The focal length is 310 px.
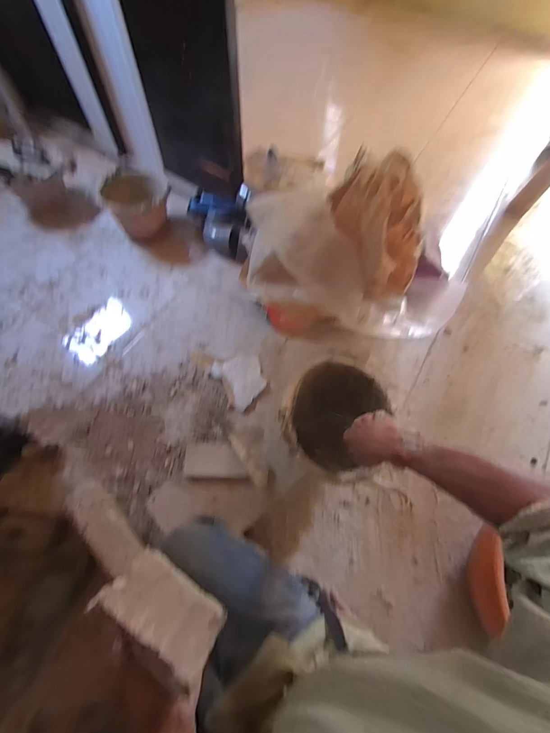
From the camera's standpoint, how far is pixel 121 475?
2.655 feet

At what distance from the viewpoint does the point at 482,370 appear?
3.275 ft

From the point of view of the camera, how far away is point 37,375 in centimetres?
93.9

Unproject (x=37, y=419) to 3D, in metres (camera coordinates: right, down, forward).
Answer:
(-0.664, 0.148, 0.878)

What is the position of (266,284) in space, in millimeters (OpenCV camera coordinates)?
(-27, -269, 1025)

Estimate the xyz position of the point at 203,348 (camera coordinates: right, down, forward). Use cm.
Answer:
(-22.7, -5.7, 100.4)

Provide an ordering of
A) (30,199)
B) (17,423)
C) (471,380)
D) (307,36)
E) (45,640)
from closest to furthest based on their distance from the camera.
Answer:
(45,640) < (17,423) < (471,380) < (30,199) < (307,36)

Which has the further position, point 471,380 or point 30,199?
point 30,199

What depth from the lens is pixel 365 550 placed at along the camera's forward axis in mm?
763

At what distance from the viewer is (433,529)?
2.591ft

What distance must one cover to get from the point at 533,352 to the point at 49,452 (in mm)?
1488

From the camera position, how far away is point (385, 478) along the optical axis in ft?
2.711

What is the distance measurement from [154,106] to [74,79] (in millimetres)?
409

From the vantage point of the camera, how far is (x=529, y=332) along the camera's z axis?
1070 millimetres

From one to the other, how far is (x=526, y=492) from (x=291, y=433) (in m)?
0.400

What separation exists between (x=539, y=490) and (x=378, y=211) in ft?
2.049

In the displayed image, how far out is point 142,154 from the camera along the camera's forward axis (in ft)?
4.301

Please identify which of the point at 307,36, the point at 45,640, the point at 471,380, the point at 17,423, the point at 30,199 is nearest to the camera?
the point at 45,640

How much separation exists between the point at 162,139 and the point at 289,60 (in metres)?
1.167

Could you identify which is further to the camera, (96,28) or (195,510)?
(96,28)

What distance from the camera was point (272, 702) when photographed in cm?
40.9

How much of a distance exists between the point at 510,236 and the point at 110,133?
171.7cm

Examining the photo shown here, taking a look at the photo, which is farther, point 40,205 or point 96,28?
point 40,205
